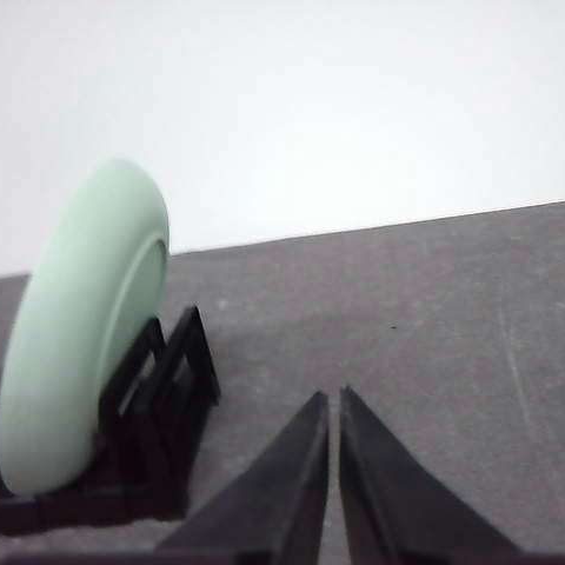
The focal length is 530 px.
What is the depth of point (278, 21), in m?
0.642
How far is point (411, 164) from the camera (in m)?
0.717
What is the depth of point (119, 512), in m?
0.309
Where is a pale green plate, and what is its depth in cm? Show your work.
Pixel: (93, 291)
Endpoints: (7, 486), (148, 175)
Size in pixels = √((148 - 7)² + (486 - 175)²) = 341 px
Real size ≈ 17.6 cm
Distance = focal length · real size / size in pixels = 530 · 17.6 / 341 = 27.4 cm
